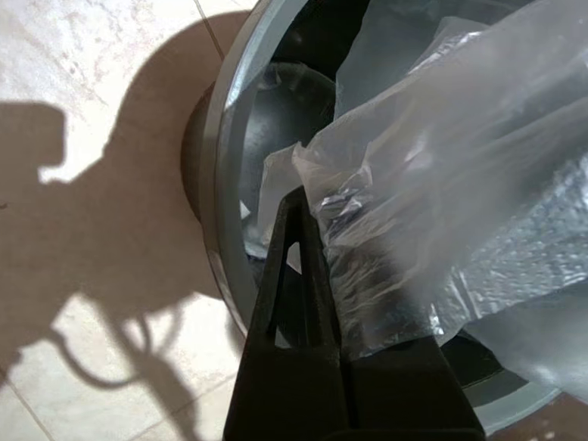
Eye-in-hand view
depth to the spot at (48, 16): 416 millimeters
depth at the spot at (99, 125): 441 millimeters
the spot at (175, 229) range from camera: 477 millimeters
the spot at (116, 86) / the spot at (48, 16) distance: 78 millimeters
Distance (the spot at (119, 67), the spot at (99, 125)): 56 millimeters
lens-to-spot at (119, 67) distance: 441 millimeters
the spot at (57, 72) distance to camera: 423 millimeters
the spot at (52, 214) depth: 435 millimeters
